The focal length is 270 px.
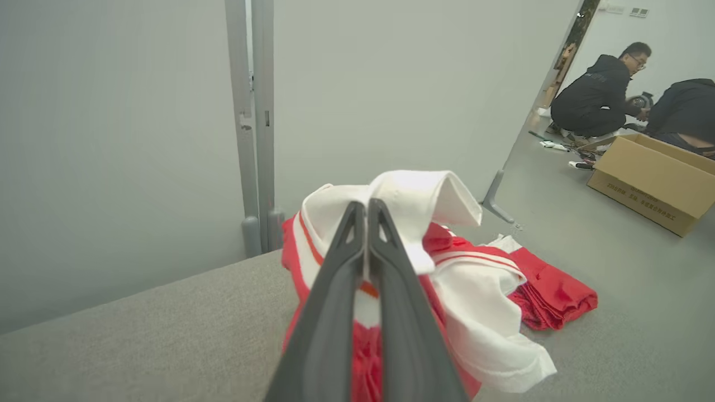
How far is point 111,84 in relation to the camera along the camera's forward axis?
16.01 inches

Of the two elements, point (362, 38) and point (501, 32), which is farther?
point (501, 32)

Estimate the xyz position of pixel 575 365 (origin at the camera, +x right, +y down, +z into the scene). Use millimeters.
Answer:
(303, 243, 362)

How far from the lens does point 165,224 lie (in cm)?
56.4

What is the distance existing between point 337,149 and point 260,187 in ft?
0.706

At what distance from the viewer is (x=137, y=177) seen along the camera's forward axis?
491 millimetres

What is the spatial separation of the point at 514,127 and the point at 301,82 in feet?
3.115

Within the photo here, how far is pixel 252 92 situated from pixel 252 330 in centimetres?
42.6

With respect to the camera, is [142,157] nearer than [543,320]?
No

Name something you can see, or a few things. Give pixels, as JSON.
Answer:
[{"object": "cardboard box", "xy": [654, 190]}]

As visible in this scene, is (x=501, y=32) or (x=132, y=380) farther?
(x=501, y=32)

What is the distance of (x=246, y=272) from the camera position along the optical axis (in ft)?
1.346

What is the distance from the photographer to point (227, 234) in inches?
26.04

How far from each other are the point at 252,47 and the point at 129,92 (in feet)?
0.705

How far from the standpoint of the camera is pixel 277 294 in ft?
1.234

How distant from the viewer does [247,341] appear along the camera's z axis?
0.309 metres

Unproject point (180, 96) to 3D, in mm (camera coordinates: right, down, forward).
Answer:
(-309, -166, 466)

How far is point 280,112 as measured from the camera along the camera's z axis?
578mm
